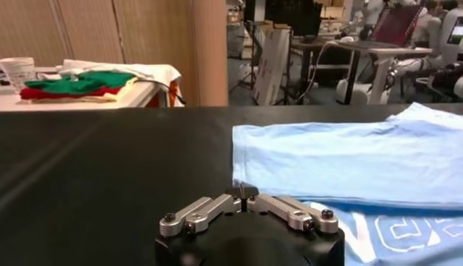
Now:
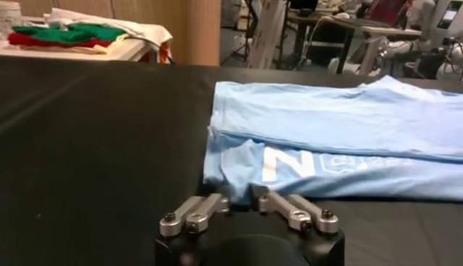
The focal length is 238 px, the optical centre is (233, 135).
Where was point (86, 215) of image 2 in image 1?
out of view
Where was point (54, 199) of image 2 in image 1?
out of view
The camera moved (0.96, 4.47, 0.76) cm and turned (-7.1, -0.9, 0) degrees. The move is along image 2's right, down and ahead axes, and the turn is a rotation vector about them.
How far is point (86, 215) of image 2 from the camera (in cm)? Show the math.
Same point in image 1: out of view, so can't triangulate
Estimated depth: about 20.3 cm
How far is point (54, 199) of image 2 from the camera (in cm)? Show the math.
Same point in image 1: out of view, so can't triangulate
Estimated depth: about 21.7 cm
